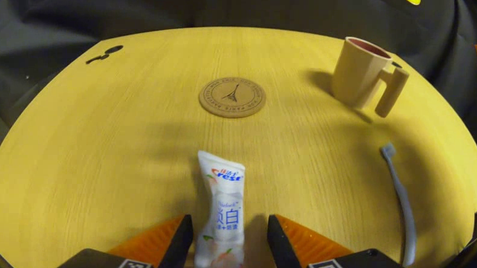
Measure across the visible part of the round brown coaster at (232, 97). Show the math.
Actual span ≈ 9.0 cm
Opposite edges: (199, 97), (265, 97)
Span in the image = 265 − 199 = 66 px
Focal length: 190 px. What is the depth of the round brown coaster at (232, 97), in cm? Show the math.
Depth = focal length × actual span ÷ span in the image = 190 × 9.0 ÷ 66 = 25.9 cm
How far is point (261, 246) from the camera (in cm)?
13.3
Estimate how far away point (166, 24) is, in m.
0.457
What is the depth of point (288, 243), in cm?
9.8
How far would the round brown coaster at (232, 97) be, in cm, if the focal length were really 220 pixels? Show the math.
Depth = focal length × actual span ÷ span in the image = 220 × 9.0 ÷ 66 = 30.0 cm
